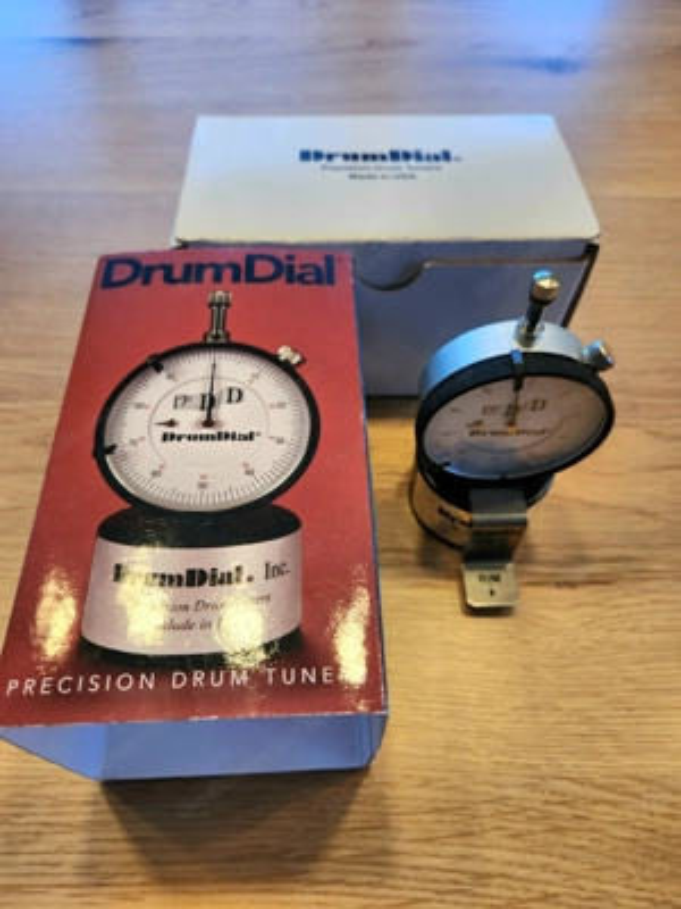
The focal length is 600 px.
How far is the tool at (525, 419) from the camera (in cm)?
18.5
